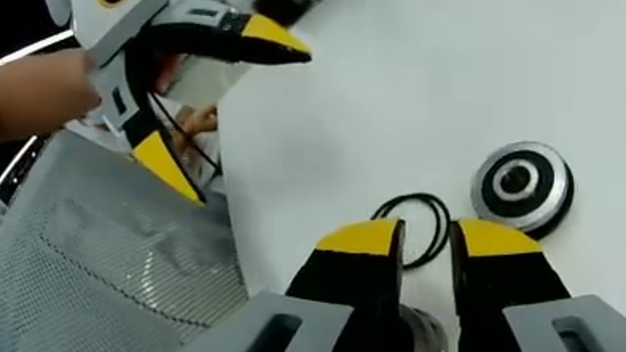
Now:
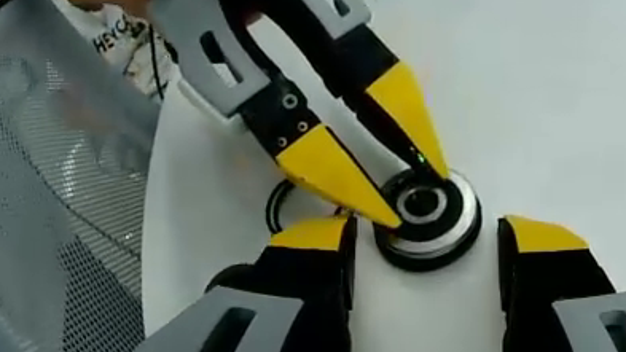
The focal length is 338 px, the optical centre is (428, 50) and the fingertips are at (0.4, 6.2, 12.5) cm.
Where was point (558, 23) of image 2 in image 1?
out of view
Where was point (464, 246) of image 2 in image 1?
[561, 212]
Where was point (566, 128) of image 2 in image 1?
[600, 72]
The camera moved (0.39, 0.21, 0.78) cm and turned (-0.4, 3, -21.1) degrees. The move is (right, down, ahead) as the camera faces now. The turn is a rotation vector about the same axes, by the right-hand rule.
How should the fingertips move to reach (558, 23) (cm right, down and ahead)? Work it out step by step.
Same point in image 1: out of view, so can't triangulate
Depth ≈ 25.9 cm
Right of the camera ≈ 10.5 cm
Down from the camera ≈ -2.3 cm
Offset = (right, down, depth) - fingertips = (10.5, -2.3, 25.9) - (0.4, 6.2, 12.5) = (10.1, -8.5, 13.4) cm
Between the fingers? no
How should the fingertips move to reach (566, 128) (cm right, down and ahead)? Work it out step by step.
Same point in image 1: (600, 72)
Lens distortion: too large to triangulate
Depth ≈ 16.7 cm
Right of the camera ≈ 7.4 cm
Down from the camera ≈ 4.1 cm
Offset = (right, down, depth) - fingertips = (7.4, 4.1, 16.7) - (0.4, 6.2, 12.5) = (7.0, -2.1, 4.2) cm
Between the fingers? no
